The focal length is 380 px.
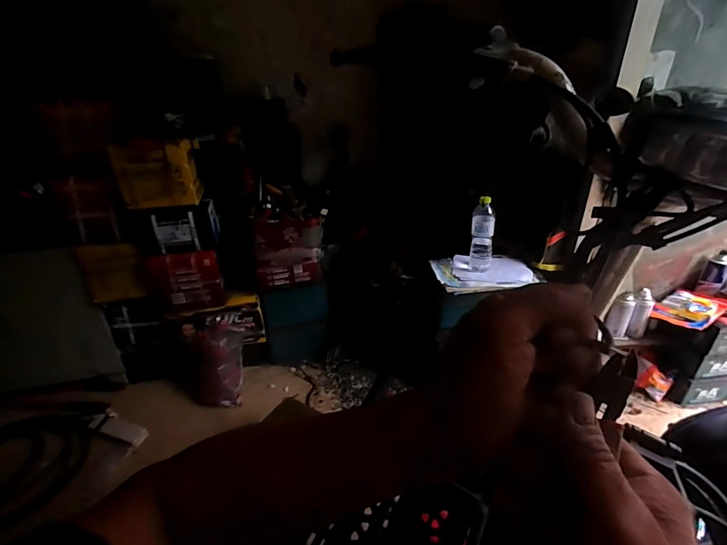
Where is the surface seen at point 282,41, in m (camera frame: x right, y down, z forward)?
(-0.311, -0.885, 1.479)

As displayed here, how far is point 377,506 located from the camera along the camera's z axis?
1.524 ft

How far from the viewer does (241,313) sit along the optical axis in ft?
4.259

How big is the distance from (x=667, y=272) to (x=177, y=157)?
5.130ft

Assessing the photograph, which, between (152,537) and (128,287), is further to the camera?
(128,287)

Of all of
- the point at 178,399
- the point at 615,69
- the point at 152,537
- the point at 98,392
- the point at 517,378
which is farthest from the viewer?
the point at 178,399

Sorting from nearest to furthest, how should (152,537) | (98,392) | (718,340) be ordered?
1. (152,537)
2. (718,340)
3. (98,392)

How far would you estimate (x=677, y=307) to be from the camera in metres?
1.194

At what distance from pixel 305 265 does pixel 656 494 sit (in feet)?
3.785

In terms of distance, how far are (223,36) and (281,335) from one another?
43.72 inches

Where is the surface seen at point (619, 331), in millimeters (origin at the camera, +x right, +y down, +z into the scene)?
(833, 192, 1242)

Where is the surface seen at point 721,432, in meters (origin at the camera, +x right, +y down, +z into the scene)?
(0.657, 0.294, 0.698)

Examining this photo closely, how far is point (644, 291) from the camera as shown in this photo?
4.025 ft

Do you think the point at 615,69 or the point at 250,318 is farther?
the point at 250,318

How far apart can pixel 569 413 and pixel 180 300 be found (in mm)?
1217

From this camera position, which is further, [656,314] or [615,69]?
[656,314]

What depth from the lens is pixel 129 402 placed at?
1.333m

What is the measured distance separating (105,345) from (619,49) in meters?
1.685

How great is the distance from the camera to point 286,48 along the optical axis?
58.76 inches

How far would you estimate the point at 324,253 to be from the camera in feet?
5.167

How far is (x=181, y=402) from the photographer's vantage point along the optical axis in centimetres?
151.6

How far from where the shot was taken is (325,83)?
5.099 ft

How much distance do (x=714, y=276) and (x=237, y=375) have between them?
1.575m
